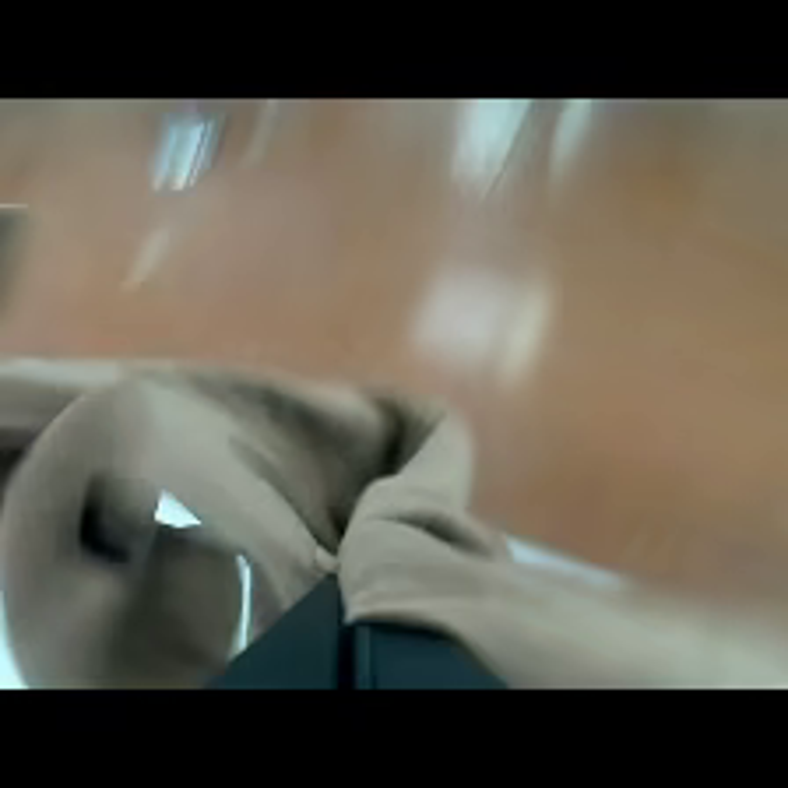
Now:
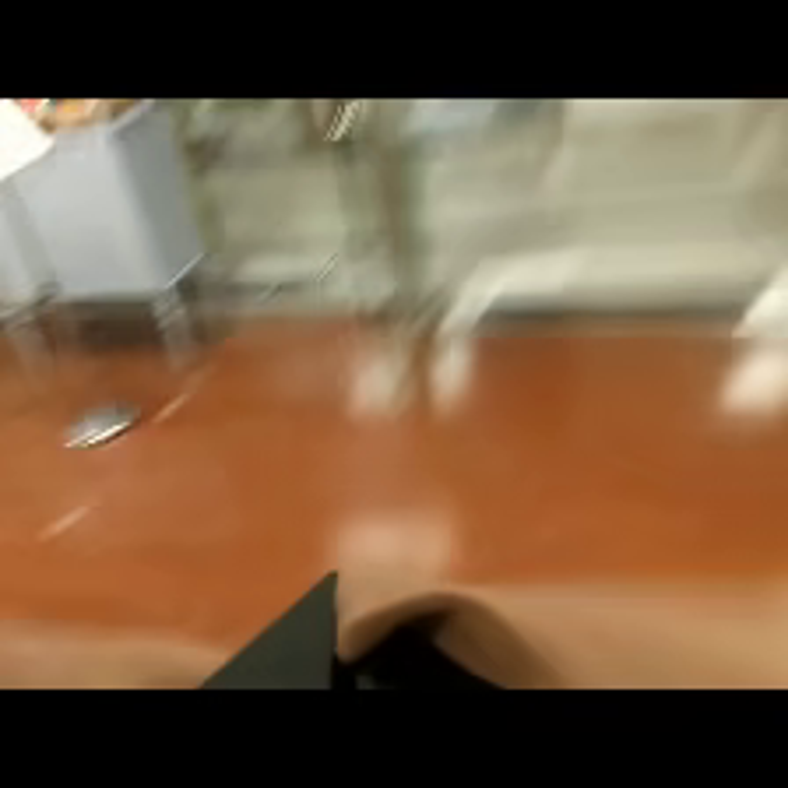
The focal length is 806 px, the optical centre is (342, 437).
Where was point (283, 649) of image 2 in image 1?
on the gripper
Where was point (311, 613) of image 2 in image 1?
on the gripper
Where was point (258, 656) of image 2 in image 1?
on the gripper
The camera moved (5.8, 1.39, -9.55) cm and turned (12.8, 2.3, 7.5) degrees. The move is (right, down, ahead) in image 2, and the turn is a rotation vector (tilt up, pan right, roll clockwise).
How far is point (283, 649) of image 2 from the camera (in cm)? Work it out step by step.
Same point in image 1: it moves with the camera, so can't triangulate
Estimated depth: about 14.7 cm
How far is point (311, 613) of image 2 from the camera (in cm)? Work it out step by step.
Same point in image 1: it moves with the camera, so can't triangulate
Estimated depth: about 16.6 cm
